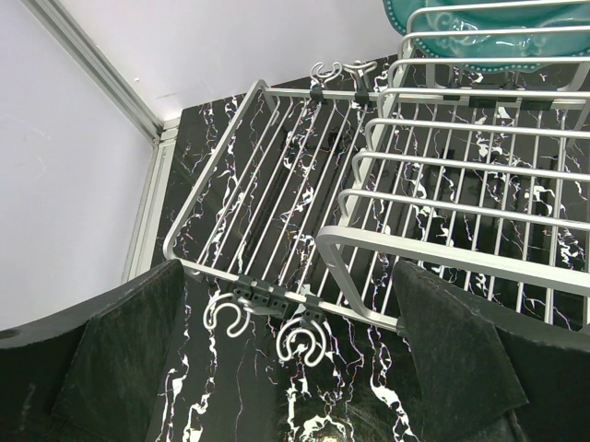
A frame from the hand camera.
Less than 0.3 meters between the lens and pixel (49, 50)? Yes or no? No.
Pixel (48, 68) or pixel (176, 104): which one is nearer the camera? Pixel (48, 68).
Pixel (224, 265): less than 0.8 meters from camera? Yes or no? Yes.
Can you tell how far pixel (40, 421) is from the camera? About 0.066 meters.
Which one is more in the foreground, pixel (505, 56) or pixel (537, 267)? Pixel (537, 267).
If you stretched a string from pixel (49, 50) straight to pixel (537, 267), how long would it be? About 0.648 meters.
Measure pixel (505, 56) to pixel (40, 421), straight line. About 0.366 meters.
